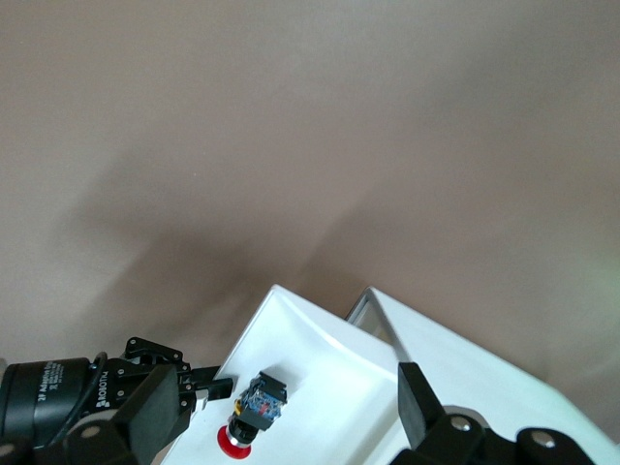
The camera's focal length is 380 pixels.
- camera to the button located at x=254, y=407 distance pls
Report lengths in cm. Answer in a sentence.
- The button located at x=254, y=407 appears at a camera distance of 35.7 cm.
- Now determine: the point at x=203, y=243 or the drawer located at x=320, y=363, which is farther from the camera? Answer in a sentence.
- Between the drawer located at x=320, y=363 and the point at x=203, y=243, the one that lies farther from the camera is the point at x=203, y=243.
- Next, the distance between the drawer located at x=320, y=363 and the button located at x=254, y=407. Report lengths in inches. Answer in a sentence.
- Going straight from the drawer located at x=320, y=363 to the button located at x=254, y=407 covers 3.1 in.
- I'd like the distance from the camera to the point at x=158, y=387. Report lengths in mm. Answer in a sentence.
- The point at x=158, y=387 is at a depth of 131 mm.
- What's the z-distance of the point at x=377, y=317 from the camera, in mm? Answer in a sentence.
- Seen from the camera, the point at x=377, y=317 lies at a depth of 455 mm.
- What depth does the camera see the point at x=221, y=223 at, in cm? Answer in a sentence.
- The camera is separated from the point at x=221, y=223 by 48.3 cm.
